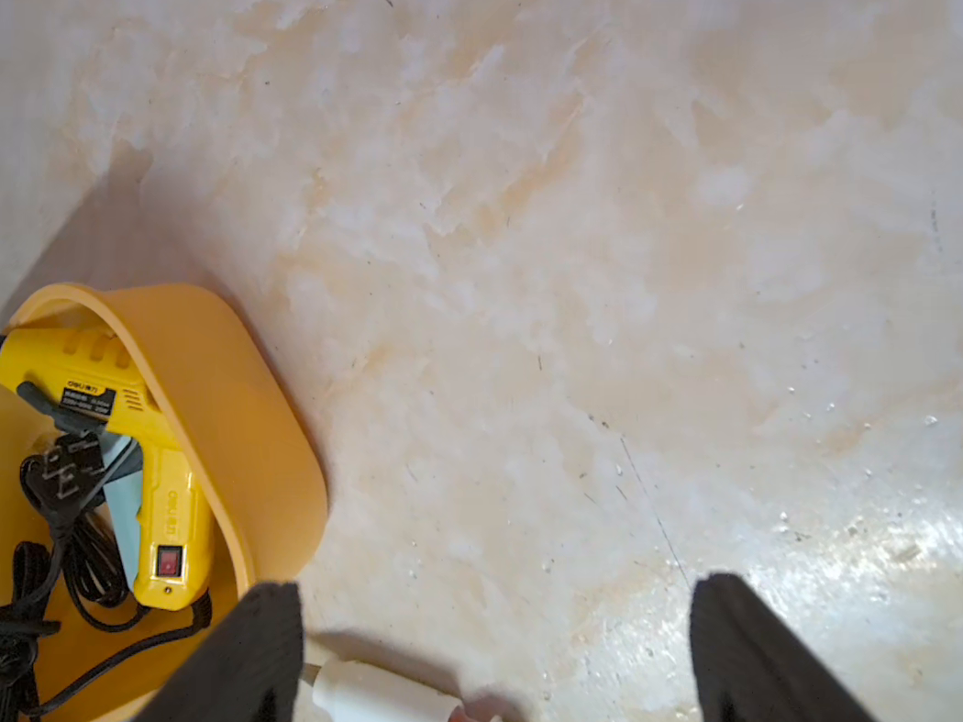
how far till the fingertips are even with the yellow glue gun at (106, 404)
=> About 151 millimeters.
How far must the arm move sideways so the gripper is aligned with the yellow glue gun at (106, 404)?
=> Left: 165 millimeters.
